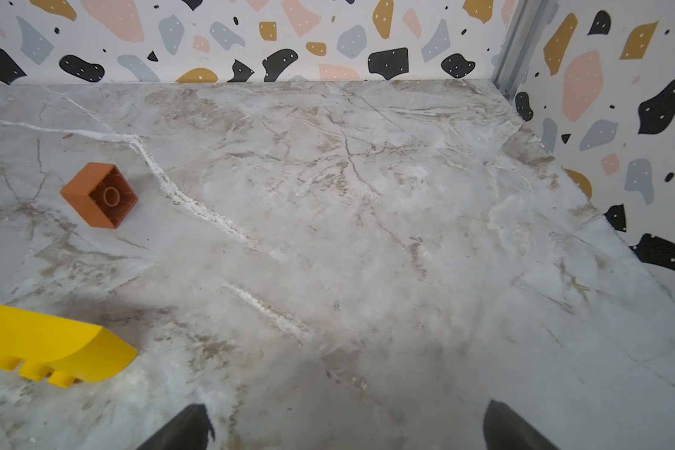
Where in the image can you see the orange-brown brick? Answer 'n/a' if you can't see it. 99,196
